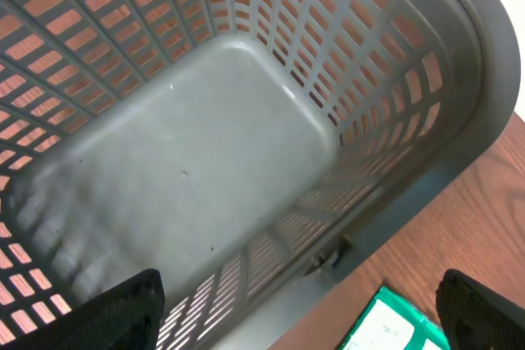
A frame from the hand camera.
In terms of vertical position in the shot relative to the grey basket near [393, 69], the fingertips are further down.
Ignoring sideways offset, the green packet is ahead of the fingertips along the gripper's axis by 20.9 centimeters.
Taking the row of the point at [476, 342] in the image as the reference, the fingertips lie above it.
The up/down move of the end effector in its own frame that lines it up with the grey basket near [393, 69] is 3.0 centimeters up.
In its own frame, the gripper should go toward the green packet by 11.9 centimeters right and 28.4 centimeters down.
